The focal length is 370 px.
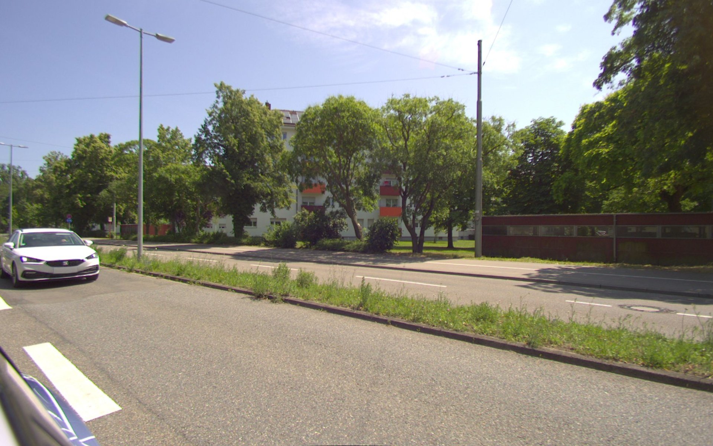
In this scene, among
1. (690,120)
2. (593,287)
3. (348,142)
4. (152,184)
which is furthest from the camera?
(152,184)

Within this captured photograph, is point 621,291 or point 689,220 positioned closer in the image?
point 621,291

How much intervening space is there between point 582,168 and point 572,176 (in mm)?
5627

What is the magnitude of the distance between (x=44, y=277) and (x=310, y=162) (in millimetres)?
20062

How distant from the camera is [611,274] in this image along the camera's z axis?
10.3 metres

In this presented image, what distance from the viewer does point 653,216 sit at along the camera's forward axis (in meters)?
15.8

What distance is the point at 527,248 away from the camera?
19.1m

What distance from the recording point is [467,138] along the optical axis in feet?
62.9

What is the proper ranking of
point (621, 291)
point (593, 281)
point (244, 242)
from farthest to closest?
point (244, 242) → point (593, 281) → point (621, 291)

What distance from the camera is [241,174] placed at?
29.4 m

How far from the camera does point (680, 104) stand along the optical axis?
12221 millimetres

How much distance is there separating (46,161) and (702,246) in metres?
100

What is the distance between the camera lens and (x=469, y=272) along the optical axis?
443 inches

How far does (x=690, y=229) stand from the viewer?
15.1 m

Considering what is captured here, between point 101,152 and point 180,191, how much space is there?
91.3 ft

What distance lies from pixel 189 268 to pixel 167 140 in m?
35.1

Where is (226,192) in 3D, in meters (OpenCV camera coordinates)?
(-10.71, -2.47, 31.90)

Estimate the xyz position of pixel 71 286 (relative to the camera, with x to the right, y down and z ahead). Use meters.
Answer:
(-6.06, 1.36, 8.04)

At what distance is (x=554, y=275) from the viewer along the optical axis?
1073 cm

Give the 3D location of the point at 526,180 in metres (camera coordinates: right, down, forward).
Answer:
(13.57, -3.08, 28.62)

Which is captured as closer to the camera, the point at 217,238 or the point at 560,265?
the point at 560,265

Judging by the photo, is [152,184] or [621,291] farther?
[152,184]

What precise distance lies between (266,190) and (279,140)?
464 centimetres
